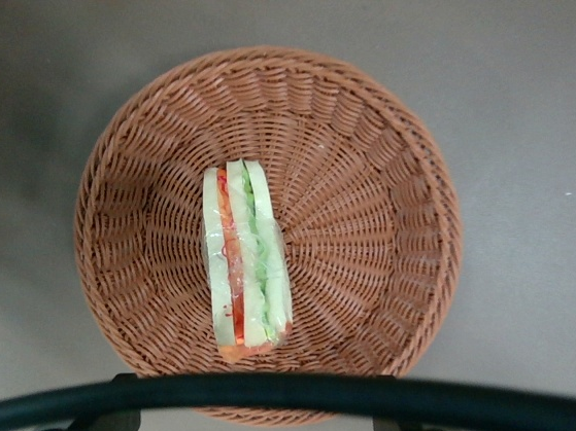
Q1. How far are the fingers' ends from the reddish-brown wicker basket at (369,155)? (Unit: inches)
A1. The reddish-brown wicker basket sits 8.5 inches from the gripper's fingertips.

Q2. Along the approach direction, how far is the wrapped sandwich past the fingertips? (Unit: inches)
A2. The axial distance from the jaws to the wrapped sandwich is 4.3 inches.

Q3. What's the sideways correction so the jaws line up with the wrapped sandwich? (Unit: inches)
A3. To be in line with the wrapped sandwich, the fingertips should slide 0.6 inches left.

